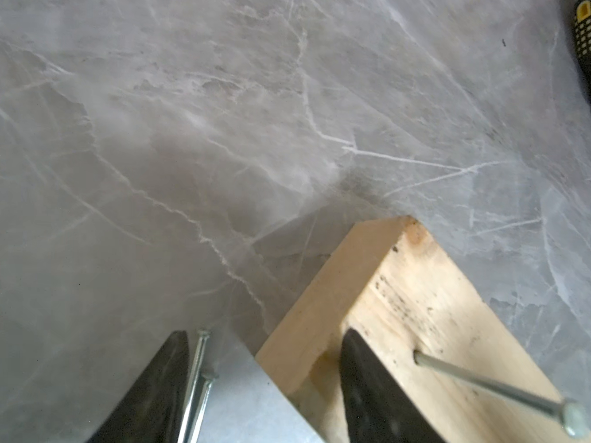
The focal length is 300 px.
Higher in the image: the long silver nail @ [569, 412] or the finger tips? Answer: the finger tips
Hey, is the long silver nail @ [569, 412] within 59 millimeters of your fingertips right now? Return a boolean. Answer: false
